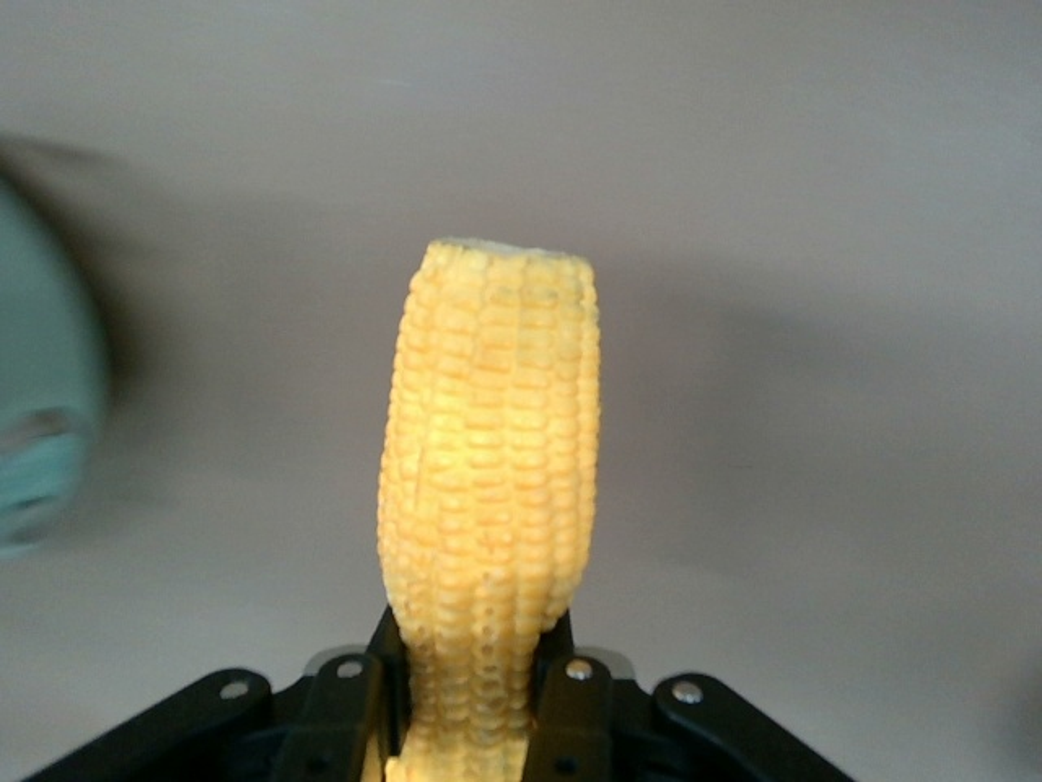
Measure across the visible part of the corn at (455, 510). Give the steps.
Actual size ≈ 4.4 cm
Edges: (377, 506), (592, 519)
Size in pixels = √((592 - 377)² + (519 - 506)²) = 215 px
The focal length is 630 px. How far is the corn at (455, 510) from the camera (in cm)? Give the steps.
Distance = focal length × actual size / size in pixels = 630 × 4.4 / 215 = 12.9 cm
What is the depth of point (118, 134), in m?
0.32
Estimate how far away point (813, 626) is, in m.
0.43
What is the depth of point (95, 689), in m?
0.47
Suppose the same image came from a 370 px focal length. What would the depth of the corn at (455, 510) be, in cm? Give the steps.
Distance = focal length × actual size / size in pixels = 370 × 4.4 / 215 = 7.6 cm
